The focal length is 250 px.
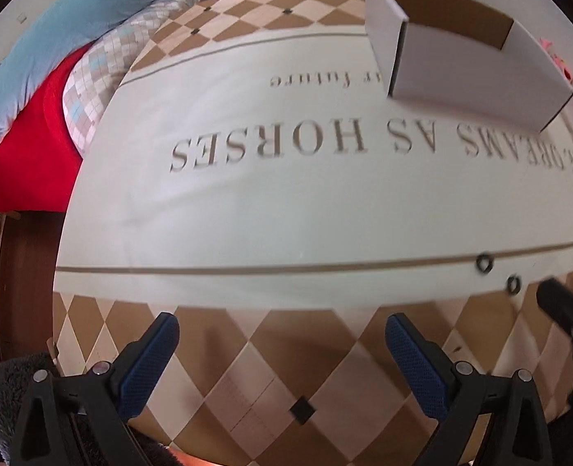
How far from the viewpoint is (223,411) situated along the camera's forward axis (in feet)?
0.40

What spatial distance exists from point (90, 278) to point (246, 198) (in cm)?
14.8

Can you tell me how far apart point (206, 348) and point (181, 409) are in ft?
0.17

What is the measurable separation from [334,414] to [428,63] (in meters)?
0.23

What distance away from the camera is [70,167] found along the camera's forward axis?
0.29m

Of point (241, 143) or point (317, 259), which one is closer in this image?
point (317, 259)

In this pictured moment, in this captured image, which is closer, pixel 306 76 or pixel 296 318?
pixel 296 318

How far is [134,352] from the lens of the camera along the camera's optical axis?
7.4 cm

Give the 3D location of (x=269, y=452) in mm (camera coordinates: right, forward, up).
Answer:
(-10, 110, -133)

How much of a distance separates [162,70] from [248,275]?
0.829ft

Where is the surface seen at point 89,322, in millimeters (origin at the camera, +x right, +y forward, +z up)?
(-161, 149, -72)

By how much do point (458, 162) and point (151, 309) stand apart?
0.23 meters

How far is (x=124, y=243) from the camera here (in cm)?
16.1

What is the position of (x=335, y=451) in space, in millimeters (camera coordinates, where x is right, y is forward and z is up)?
(30, 106, -130)

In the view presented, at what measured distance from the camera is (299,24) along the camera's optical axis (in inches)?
8.11

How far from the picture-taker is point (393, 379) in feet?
0.38

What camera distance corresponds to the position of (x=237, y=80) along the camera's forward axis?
189 mm

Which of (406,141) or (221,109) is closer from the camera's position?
(406,141)

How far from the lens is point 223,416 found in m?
0.12

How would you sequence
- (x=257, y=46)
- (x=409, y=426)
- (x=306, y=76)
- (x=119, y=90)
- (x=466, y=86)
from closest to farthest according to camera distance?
(x=409, y=426) → (x=466, y=86) → (x=306, y=76) → (x=257, y=46) → (x=119, y=90)

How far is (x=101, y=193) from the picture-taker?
0.18m

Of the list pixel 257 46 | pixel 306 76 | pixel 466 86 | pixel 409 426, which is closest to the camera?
pixel 409 426

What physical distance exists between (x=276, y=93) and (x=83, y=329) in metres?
0.25
